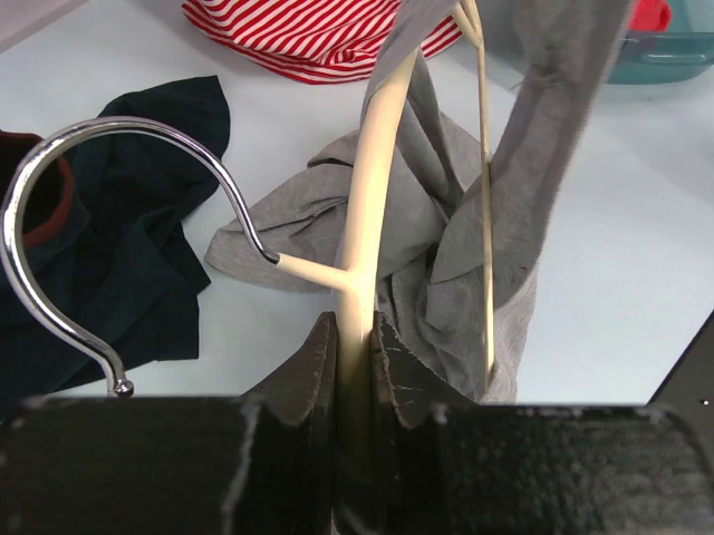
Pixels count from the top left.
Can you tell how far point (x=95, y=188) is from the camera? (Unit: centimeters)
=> About 35.2 centimeters.
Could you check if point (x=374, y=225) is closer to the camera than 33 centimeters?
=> Yes.
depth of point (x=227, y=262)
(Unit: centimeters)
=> About 38.4 centimeters.
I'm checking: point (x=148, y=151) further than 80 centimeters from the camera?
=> No.
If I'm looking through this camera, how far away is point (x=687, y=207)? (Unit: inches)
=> About 16.2 inches.
